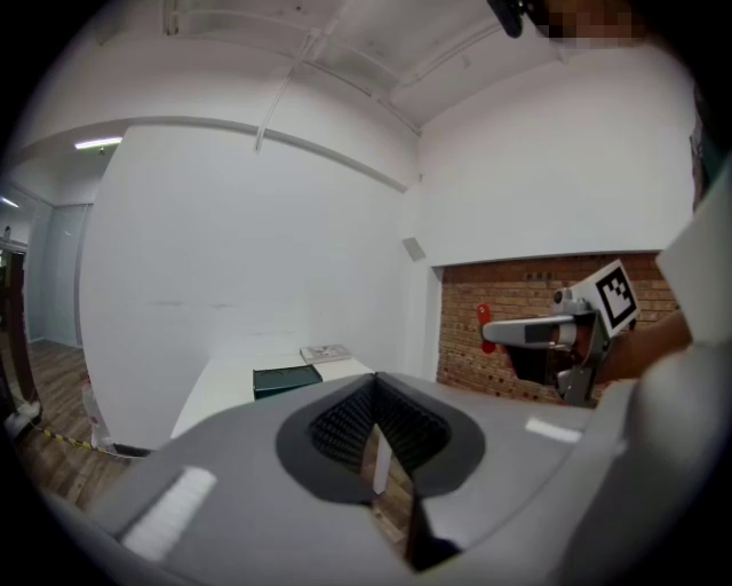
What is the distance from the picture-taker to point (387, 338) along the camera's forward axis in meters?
1.337

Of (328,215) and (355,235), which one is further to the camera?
(355,235)

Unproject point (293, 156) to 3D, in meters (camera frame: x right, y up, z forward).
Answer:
(-0.462, 0.860, 0.874)

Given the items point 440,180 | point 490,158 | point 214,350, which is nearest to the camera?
point 214,350

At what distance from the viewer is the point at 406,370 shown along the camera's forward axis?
1.465 meters

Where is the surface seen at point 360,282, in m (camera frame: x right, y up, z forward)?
(-0.040, 0.072, 1.191)

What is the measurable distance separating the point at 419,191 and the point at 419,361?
1452 mm

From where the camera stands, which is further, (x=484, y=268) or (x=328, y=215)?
(x=484, y=268)

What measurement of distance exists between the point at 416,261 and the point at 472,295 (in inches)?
21.50

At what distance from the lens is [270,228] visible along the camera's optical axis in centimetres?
84.5

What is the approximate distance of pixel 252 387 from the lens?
555 mm

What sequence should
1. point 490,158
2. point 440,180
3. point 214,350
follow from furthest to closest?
point 440,180 → point 490,158 → point 214,350

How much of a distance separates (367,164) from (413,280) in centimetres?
101.5

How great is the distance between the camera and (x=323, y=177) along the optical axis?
999mm

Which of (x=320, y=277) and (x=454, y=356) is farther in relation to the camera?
(x=454, y=356)

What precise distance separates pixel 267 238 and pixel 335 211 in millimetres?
472

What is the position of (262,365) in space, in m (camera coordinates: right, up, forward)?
(-0.519, -0.366, 0.748)

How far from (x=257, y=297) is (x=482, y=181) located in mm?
1704

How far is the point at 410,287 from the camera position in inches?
58.23

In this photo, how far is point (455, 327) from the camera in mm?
1335

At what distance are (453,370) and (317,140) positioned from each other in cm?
202.8

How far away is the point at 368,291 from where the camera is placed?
123.1 cm

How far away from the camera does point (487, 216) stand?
40.45 inches
